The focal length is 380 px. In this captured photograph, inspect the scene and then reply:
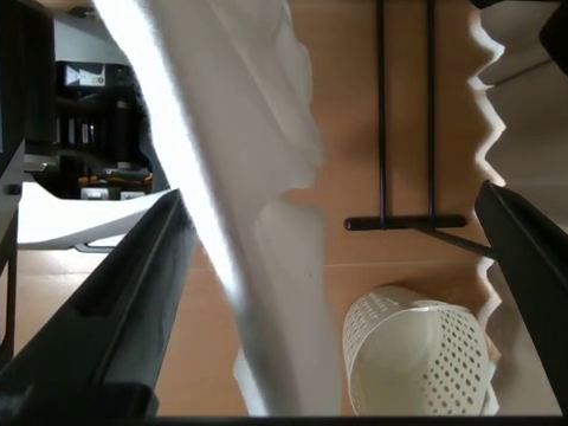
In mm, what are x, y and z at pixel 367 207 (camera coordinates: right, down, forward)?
(270, -17, 1212)

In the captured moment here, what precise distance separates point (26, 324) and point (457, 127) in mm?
1451

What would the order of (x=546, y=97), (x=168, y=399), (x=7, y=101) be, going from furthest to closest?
(x=168, y=399) > (x=546, y=97) > (x=7, y=101)

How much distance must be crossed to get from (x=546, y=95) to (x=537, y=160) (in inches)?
6.91

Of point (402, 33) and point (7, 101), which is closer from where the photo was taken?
point (7, 101)

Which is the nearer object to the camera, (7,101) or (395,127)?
(7,101)

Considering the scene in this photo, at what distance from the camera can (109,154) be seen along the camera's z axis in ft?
3.189

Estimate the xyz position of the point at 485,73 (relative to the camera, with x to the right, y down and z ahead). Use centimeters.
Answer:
(65.1, -44.9, 117.7)

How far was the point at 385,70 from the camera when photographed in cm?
117.2

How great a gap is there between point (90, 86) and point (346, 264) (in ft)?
2.804

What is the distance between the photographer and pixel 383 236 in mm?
1227

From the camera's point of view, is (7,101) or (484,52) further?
(484,52)

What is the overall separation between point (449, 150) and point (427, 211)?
8.15 inches

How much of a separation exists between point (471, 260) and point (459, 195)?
229 millimetres

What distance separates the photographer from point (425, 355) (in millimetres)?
1238

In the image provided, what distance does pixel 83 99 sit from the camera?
91.5 cm

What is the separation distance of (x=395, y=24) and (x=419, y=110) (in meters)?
0.277

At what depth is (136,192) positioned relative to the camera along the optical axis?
0.985 metres

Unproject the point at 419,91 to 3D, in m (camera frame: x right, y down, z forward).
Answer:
(0.431, -0.385, 1.179)

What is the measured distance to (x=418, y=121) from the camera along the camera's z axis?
1188mm

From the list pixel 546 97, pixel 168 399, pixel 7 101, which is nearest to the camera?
pixel 7 101

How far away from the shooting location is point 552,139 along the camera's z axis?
954 millimetres

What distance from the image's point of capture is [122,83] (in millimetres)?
922
